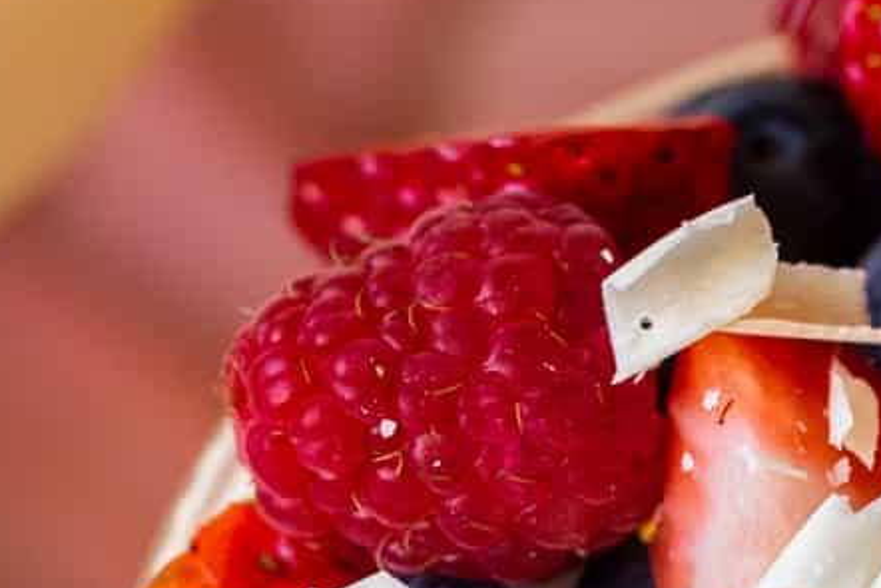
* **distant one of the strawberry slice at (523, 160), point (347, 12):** point (347, 12)
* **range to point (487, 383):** 10 in
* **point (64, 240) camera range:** 17 in
